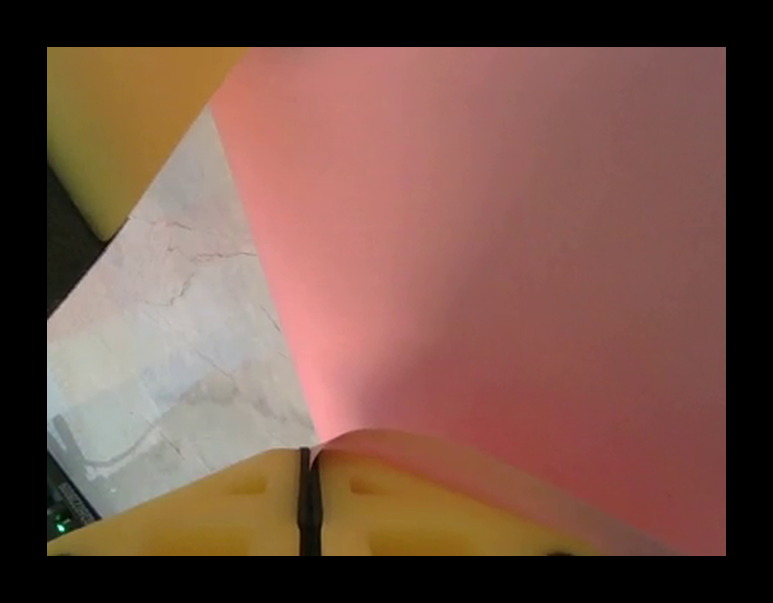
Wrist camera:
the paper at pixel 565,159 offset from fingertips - Right by 0.03 m / up by 0.05 m / back by 0.00 m
